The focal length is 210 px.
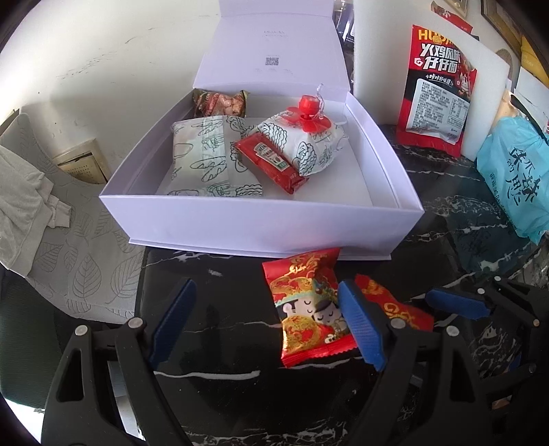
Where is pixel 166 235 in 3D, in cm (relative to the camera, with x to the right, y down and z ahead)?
(-7.5, 1.1, 14.3)

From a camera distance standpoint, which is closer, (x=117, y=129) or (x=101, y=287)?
(x=101, y=287)

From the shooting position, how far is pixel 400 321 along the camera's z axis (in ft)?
0.22

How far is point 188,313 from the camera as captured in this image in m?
0.10

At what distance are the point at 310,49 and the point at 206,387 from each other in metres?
0.41

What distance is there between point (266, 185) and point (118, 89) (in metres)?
0.59

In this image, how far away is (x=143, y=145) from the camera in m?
0.16

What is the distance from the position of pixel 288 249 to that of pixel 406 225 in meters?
0.08

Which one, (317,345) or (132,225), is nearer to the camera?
(317,345)

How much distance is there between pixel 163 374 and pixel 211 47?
16.49 inches

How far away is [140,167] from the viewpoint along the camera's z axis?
0.525 feet

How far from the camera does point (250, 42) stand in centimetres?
25.0

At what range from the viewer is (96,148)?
52.8 centimetres

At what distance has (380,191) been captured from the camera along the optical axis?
16.6 cm

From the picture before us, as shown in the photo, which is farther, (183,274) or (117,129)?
(117,129)

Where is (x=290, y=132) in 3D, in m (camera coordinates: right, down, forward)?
(0.021, -0.081, 0.183)

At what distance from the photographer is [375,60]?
0.19 m

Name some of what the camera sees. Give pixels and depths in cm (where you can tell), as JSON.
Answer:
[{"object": "black marble table", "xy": [223, 395], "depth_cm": 9.4}, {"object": "red-capped pouch", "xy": [309, 137], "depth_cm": 17.6}, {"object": "ketchup sachet", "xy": [271, 165], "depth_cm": 17.8}, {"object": "cartoon-face packet", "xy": [305, 309], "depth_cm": 10.5}, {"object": "open white box", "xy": [257, 233], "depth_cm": 13.2}, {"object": "blue plastic bag", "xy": [515, 172]}]
